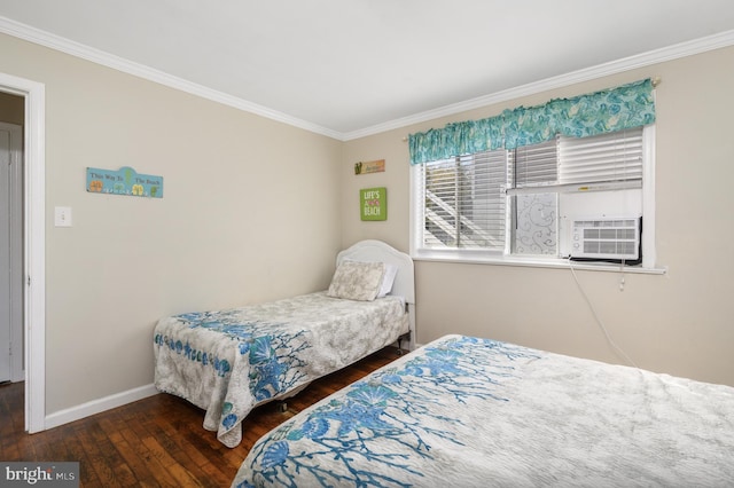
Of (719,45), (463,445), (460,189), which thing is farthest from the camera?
(460,189)

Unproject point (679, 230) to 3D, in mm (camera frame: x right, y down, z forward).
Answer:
(2071, -87, 2197)

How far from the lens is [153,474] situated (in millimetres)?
1699

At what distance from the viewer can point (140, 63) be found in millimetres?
2424

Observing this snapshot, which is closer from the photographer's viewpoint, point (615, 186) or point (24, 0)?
point (24, 0)

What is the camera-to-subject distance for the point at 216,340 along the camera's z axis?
2086mm

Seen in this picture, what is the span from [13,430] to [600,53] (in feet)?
14.8

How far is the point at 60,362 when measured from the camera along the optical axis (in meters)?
2.15

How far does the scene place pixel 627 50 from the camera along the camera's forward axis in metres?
2.24

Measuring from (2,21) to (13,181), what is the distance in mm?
1436

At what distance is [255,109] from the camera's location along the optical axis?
10.5ft

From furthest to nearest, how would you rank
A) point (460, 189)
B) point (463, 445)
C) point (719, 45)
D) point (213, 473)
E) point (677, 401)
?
point (460, 189) → point (719, 45) → point (213, 473) → point (677, 401) → point (463, 445)

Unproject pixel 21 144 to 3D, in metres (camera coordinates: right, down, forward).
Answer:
(-2.91, -0.84, 2.79)

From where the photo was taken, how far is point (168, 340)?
2.38m

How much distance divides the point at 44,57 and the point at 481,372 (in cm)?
317

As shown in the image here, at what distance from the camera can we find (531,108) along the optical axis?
2709 mm

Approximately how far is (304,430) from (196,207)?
2282mm

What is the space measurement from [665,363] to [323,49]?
3.15m

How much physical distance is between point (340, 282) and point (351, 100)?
70.5 inches

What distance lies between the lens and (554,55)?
7.55 feet

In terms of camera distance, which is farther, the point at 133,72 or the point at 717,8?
the point at 133,72

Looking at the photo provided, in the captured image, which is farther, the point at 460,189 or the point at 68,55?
the point at 460,189

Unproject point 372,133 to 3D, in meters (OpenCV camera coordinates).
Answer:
(0.06, -1.27, 3.81)
